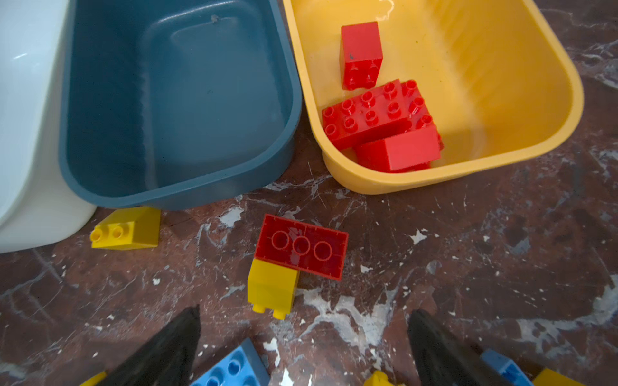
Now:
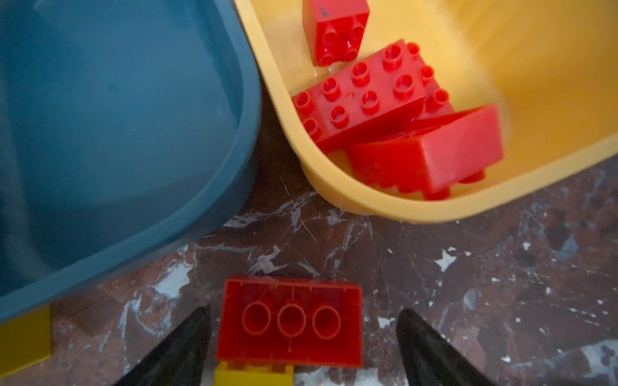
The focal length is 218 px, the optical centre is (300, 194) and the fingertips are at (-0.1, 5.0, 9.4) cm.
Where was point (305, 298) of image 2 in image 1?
[312, 234]
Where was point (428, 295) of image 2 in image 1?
[400, 258]
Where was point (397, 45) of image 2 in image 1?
[393, 83]
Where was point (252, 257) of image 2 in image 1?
[282, 211]
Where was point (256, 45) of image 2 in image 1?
[301, 73]
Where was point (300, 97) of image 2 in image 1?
[327, 110]
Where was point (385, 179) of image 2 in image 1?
[371, 165]
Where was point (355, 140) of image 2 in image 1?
[360, 141]
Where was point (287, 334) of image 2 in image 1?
[297, 252]
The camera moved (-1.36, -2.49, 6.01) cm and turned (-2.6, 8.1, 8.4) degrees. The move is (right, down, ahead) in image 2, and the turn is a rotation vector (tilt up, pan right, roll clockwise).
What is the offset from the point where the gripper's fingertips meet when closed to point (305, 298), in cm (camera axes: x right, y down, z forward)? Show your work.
In image 1: (312, 234)
Lens distortion: small
Without the rotation = (312, 234) rotated by (2.6, -8.1, -8.4) degrees = (286, 224)
Parallax in y = 224 - 298 = -74 px
Pixels from centre = 224 - 194 = 30 px
Depth = (focal length × move down - pixels from centre × move ahead) / parallax = (218 × (-2.49) - 30 × 6.01) / (-74) = (-542.82 - 180.3) / (-74) = -723.12 / (-74) = 9.8 cm
Right of the camera ≈ 0.2 cm
Down from the camera ≈ 4.4 cm
Offset = (right, down, depth) - fingertips = (0.2, 4.4, 9.8) - (-0.1, 5.0, 9.4) = (0.3, -0.6, 0.4) cm
If I closed now, would that point be between the fingertips? maybe
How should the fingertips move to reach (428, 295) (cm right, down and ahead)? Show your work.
In image 1: (400, 258)
Lens distortion: small
Without the rotation = (400, 258) rotated by (2.6, -8.1, -8.4) degrees = (371, 232)
Parallax in y = 232 - 295 = -63 px
Pixels from centre = 232 - 194 = 38 px
Depth = (focal length × move down - pixels from centre × move ahead) / parallax = (218 × (-2.49) - 38 × 6.01) / (-63) = (-542.82 - 228.38) / (-63) = -771.2 / (-63) = 12.2 cm
Right of the camera ≈ 7.2 cm
Down from the camera ≈ 5.3 cm
Offset = (right, down, depth) - fingertips = (7.2, 5.3, 12.2) - (-0.1, 5.0, 9.4) = (7.3, 0.3, 2.8) cm
If I closed now, would that point be between the fingertips? no
